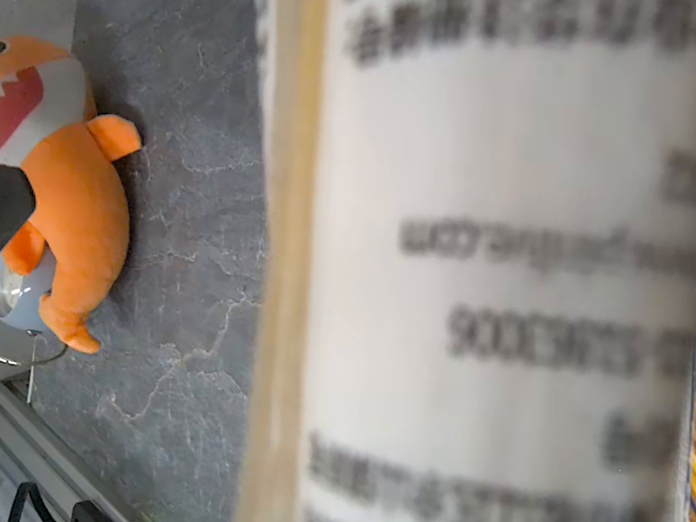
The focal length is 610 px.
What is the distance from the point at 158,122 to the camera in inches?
18.13

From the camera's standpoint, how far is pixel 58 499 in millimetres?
540

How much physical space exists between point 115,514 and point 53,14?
16.84 inches

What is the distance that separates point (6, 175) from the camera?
23.3 cm

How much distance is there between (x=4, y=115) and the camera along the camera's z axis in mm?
453

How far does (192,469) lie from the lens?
1.355 ft

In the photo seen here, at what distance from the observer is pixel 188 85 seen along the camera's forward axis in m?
0.437

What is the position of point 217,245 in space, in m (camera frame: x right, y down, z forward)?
(-0.082, -0.008, 0.407)

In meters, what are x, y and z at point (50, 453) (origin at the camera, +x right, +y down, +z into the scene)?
(-0.256, 0.160, 0.555)

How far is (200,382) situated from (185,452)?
0.049 metres

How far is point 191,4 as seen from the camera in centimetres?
43.9

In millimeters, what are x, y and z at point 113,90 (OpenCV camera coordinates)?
(-180, -124, 510)

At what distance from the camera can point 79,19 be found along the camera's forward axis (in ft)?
1.821

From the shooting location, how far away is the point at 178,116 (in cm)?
44.4

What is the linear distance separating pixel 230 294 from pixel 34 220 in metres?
0.165
